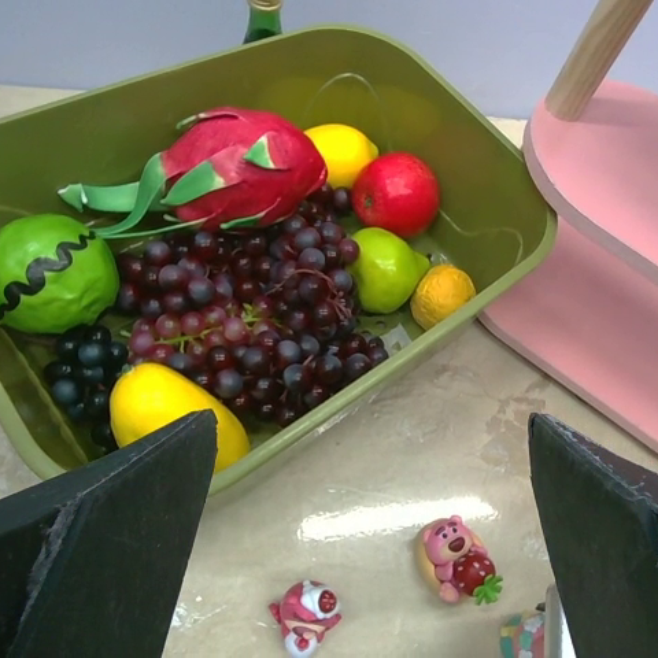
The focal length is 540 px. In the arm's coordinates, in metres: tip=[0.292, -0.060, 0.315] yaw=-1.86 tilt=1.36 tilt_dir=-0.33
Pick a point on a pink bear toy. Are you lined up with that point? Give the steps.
Pink bear toy: pixel (306, 613)
Where the gripper would land if it went straight down: (307, 556)
Gap right in the image ≈ 0.000 m
Gap up in the image ≈ -0.041 m
Image right, in the arm's axes = (cos(yaw), sin(yaw)) = (cos(-1.86), sin(-1.86)) = (-0.285, -0.958)
Image up, in the arm's axes = (-sin(yaw), cos(yaw)) = (0.958, -0.285)
Move = gap right × image right + gap up × image up = 0.000 × (-0.285, -0.958) + (-0.041) × (0.958, -0.285) = (-0.039, 0.012) m
Target = tip + move = (0.292, -0.060) + (-0.039, 0.012) = (0.253, -0.048) m
Distance to move = √((-0.039)² + 0.012²) = 0.041 m
Lined up (within 0.02 m)? 0.041 ≥ 0.02, so no
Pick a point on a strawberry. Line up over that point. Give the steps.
Strawberry: pixel (474, 575)
Where the gripper would land if it went straight down: (307, 556)
Gap right in the image ≈ 0.117 m
Gap up in the image ≈ -0.016 m
Image right, in the arm's axes = (cos(yaw), sin(yaw)) = (cos(-1.86), sin(-1.86)) = (-0.285, -0.958)
Image up, in the arm's axes = (-sin(yaw), cos(yaw)) = (0.958, -0.285)
Move = gap right × image right + gap up × image up = 0.117 × (-0.285, -0.958) + (-0.016) × (0.958, -0.285) = (-0.049, -0.108) m
Target = tip + move = (0.292, -0.060) + (-0.049, -0.108) = (0.243, -0.168) m
Distance to move = √((-0.049)² + (-0.108)²) = 0.119 m
Lined up before the move (within 0.02 m)? 0.119 ≥ 0.02, so no
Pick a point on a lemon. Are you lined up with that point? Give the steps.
Lemon: pixel (346, 150)
Where the gripper would land if it went straight down: (307, 556)
Gap right in the image ≈ 0.004 m
Gap up in the image ≈ 0.336 m
Image right, in the arm's axes = (cos(yaw), sin(yaw)) = (cos(-1.86), sin(-1.86)) = (-0.285, -0.958)
Image up, in the arm's axes = (-sin(yaw), cos(yaw)) = (0.958, -0.285)
Move = gap right × image right + gap up × image up = 0.004 × (-0.285, -0.958) + 0.336 × (0.958, -0.285) = (0.321, -0.100) m
Target = tip + move = (0.292, -0.060) + (0.321, -0.100) = (0.613, -0.160) m
Distance to move = √(0.321² + (-0.100)²) = 0.336 m
Lined up (within 0.02 m)? 0.336 ≥ 0.02, so no
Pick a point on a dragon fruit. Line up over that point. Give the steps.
Dragon fruit: pixel (243, 167)
Where the gripper would land if it went straight down: (307, 556)
Gap right in the image ≈ -0.073 m
Gap up in the image ≈ 0.240 m
Image right, in the arm's axes = (cos(yaw), sin(yaw)) = (cos(-1.86), sin(-1.86)) = (-0.285, -0.958)
Image up, in the arm's axes = (-sin(yaw), cos(yaw)) = (0.958, -0.285)
Move = gap right × image right + gap up × image up = -0.073 × (-0.285, -0.958) + 0.240 × (0.958, -0.285) = (0.251, 0.002) m
Target = tip + move = (0.292, -0.060) + (0.251, 0.002) = (0.543, -0.058) m
Distance to move = √(0.251² + 0.002²) = 0.251 m
Lined up before the move (within 0.02 m)? 0.251 ≥ 0.02, so no
